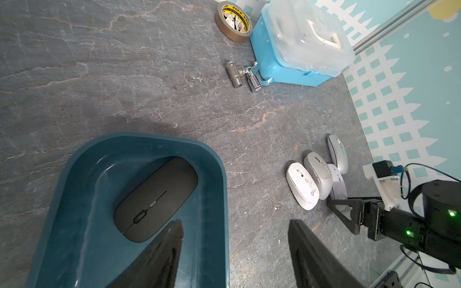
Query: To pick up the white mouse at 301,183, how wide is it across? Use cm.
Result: 6 centimetres
